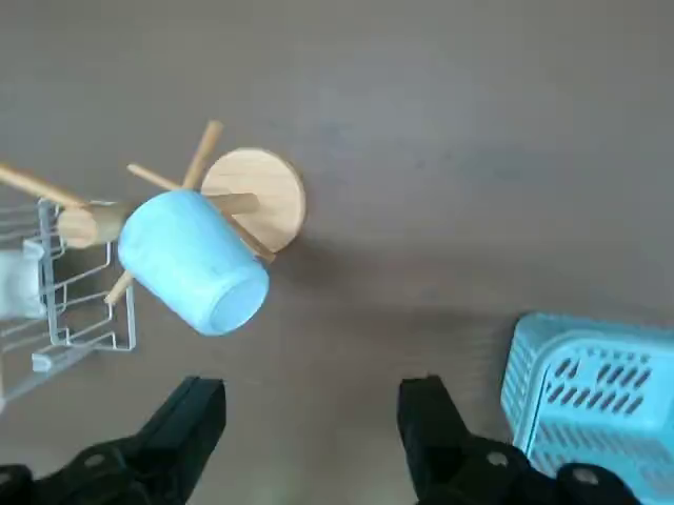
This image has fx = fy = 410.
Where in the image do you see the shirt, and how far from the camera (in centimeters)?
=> This photo doesn't show any shirt.
blue IKEA cup visible?
=> Yes.
is there a wooden cup rack here
=> Yes.
